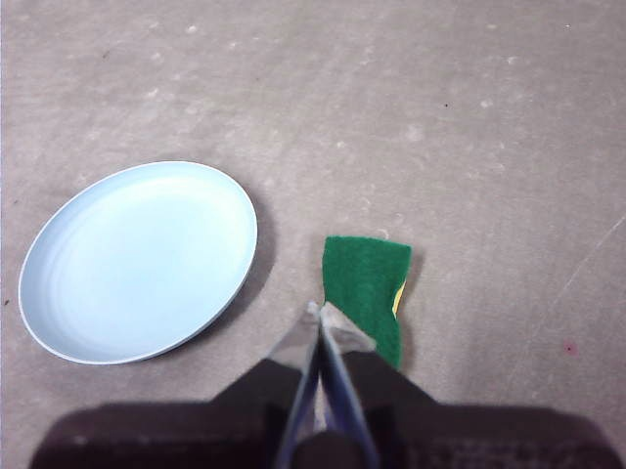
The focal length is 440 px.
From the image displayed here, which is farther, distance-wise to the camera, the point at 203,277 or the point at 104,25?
the point at 104,25

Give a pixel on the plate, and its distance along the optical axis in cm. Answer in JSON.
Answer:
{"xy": [138, 262], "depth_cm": 38.2}

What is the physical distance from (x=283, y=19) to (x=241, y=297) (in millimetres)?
423

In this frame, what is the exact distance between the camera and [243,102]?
506mm

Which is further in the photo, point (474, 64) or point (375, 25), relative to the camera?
point (375, 25)

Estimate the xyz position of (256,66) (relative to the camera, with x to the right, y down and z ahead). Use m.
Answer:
(-0.079, -0.205, 0.543)

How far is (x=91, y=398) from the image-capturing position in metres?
0.32

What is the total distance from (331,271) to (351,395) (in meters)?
0.24

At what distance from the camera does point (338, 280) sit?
1.060 ft

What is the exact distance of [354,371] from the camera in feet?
0.29

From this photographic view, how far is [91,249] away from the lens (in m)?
0.39

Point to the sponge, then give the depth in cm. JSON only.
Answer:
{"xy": [371, 294], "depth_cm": 31.1}

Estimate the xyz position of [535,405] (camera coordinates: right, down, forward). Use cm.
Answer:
(14.0, 11.3, 29.0)

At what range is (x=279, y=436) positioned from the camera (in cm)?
6.9

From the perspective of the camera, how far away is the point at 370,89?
19.57 inches

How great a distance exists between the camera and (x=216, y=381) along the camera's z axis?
32.0 cm

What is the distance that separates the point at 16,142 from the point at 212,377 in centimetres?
38.5

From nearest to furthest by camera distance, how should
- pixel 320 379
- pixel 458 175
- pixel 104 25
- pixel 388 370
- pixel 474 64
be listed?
pixel 388 370 < pixel 320 379 < pixel 458 175 < pixel 474 64 < pixel 104 25

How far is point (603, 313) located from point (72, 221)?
442 millimetres
